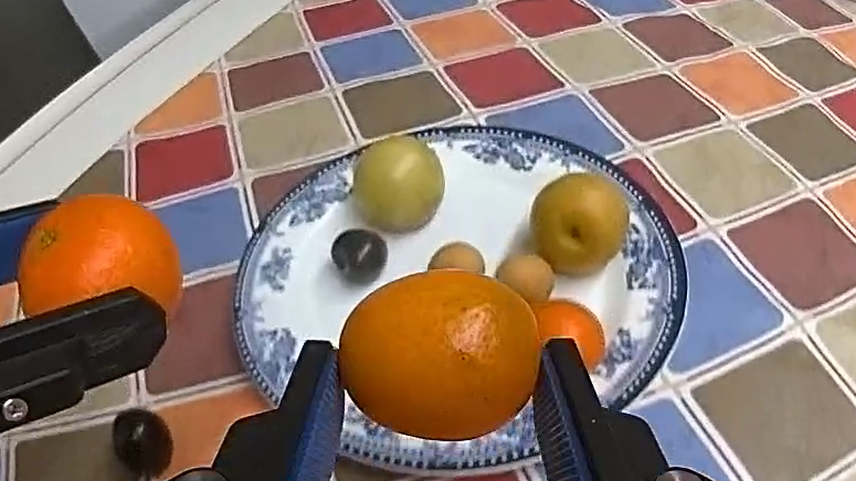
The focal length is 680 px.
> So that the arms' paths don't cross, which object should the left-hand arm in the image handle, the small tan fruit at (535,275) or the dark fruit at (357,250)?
the dark fruit
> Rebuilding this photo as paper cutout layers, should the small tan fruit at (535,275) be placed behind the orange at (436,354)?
yes
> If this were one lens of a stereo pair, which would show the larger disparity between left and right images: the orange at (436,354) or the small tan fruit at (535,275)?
the orange
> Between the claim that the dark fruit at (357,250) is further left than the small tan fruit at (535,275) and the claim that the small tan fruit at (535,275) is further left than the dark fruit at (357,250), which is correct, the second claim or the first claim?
the first claim
